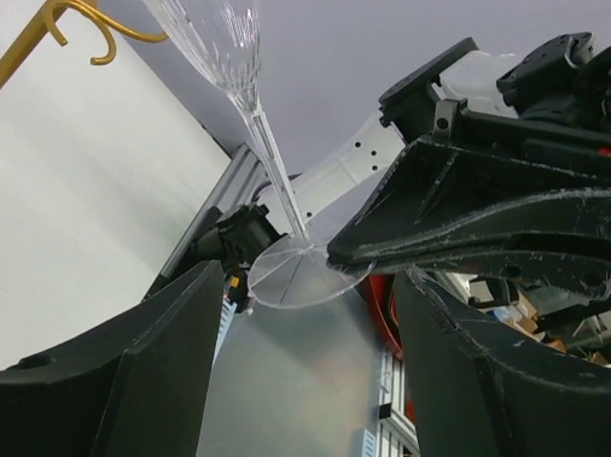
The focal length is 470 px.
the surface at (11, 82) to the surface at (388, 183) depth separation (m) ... 0.35
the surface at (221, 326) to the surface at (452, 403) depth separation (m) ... 0.58
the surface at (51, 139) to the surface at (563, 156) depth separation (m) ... 0.38
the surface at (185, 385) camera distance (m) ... 0.11
